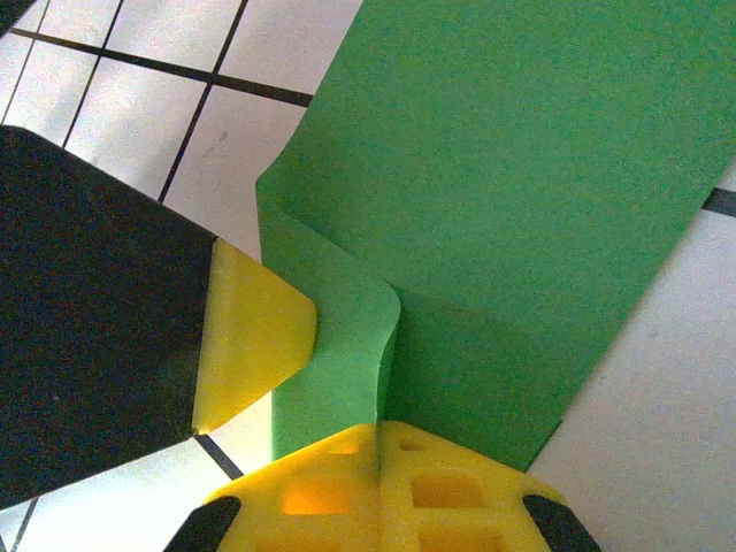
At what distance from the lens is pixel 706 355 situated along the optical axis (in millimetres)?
71

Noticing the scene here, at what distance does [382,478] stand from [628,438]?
42 mm

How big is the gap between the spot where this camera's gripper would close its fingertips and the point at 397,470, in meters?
0.024

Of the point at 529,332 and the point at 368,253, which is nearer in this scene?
the point at 529,332

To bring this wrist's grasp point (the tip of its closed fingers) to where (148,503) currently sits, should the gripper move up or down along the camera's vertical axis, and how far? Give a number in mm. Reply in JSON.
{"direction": "down", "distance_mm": 33}

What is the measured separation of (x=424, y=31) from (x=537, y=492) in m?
0.106

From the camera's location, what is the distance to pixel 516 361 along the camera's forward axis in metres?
0.087

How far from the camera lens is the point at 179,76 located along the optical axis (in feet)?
0.571

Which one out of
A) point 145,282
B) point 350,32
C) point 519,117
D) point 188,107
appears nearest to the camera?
point 145,282

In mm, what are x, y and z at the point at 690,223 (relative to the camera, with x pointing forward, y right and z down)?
(76, 54, -10)

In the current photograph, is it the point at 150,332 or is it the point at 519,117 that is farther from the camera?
the point at 519,117

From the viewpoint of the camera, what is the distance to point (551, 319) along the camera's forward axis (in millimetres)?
85

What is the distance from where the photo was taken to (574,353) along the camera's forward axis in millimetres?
81

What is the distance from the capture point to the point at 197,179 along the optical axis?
6.09 inches

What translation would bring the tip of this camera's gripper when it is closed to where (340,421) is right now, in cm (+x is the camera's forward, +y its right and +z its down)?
(1.0, -0.8, -0.3)

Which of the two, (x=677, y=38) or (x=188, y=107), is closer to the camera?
(x=677, y=38)

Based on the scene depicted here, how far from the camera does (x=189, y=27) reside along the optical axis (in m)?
0.177

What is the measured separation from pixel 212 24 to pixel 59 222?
138mm

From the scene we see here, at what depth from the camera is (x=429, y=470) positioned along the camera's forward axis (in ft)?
0.230

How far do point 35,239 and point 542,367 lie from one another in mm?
84

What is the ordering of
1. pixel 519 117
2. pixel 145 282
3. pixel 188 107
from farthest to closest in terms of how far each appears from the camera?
1. pixel 188 107
2. pixel 519 117
3. pixel 145 282

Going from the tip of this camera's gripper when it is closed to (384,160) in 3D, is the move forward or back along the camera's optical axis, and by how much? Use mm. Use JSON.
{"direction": "forward", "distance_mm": 20}

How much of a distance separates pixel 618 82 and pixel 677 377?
55mm

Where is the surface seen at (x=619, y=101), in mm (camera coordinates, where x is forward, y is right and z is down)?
(85, 48, -34)

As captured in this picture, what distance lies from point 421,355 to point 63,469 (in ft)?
0.217

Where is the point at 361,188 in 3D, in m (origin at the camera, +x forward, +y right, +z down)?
(0.115, -0.002, -0.024)

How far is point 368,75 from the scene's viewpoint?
12.1 cm
